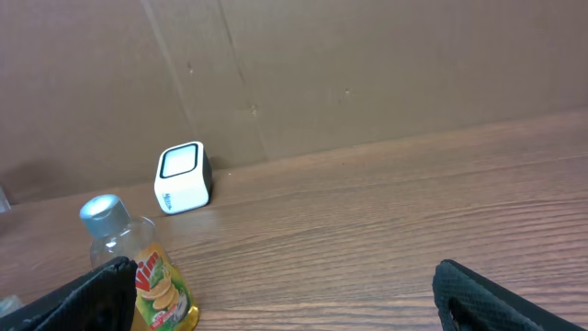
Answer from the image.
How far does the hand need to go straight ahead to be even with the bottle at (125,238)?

134 mm

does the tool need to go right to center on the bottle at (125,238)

no

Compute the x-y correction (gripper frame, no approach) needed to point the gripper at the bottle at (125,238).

left: 145 mm, down: 94 mm

